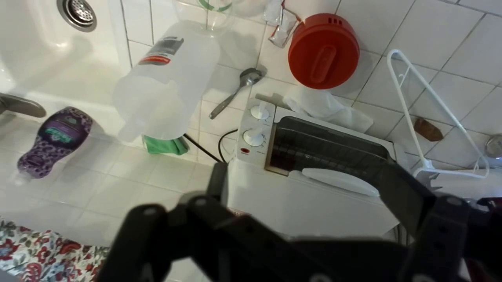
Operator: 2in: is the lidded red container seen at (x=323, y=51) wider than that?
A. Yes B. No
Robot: A
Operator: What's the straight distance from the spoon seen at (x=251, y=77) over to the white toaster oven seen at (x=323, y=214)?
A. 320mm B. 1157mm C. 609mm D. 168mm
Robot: A
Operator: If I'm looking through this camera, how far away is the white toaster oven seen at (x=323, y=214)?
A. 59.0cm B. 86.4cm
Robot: A
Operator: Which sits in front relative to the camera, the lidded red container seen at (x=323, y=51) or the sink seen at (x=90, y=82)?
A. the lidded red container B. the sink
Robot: A
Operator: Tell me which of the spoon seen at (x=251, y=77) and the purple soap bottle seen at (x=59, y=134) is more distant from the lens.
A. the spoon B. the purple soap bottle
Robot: B
